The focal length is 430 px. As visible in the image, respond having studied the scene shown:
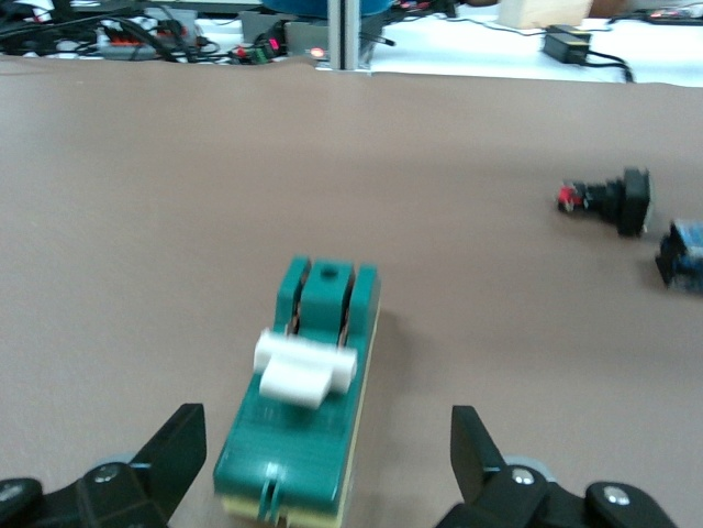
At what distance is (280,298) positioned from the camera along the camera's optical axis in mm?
188

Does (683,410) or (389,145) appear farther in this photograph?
(389,145)

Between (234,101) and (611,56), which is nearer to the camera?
(234,101)

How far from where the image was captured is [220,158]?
0.401m

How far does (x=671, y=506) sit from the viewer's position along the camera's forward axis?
16.4cm

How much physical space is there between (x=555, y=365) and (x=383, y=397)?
0.091m

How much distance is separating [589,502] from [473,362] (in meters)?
0.120

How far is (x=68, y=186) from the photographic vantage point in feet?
1.160

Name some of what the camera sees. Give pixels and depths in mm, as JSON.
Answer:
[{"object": "load switch", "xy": [305, 420], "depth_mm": 158}, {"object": "white lever", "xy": [305, 369], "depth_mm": 160}]

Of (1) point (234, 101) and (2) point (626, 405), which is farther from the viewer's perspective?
(1) point (234, 101)

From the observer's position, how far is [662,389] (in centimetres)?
20.5

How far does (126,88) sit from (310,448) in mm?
599

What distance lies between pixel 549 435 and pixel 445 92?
19.73 inches

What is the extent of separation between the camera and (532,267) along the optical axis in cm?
27.8

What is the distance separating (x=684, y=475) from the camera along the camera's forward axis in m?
0.173

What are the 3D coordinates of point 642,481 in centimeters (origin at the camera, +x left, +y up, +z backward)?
(-11.6, -8.6, -17.1)

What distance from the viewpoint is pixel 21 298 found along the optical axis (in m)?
0.248

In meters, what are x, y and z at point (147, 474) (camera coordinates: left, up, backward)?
(0.056, -0.055, -0.113)
